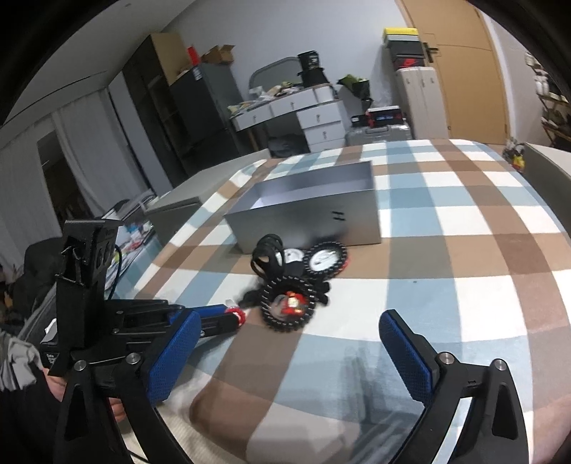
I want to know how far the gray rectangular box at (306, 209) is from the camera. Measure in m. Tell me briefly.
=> Estimated at 0.226 m.
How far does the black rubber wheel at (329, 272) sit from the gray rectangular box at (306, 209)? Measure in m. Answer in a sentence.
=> They're about 0.070 m apart.
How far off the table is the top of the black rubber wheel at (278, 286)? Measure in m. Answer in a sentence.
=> Its top is 0.023 m up.
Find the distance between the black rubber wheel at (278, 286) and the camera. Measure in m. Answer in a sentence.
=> It's about 0.196 m away.
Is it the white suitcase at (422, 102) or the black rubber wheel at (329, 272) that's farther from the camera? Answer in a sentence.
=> The white suitcase lies farther out.
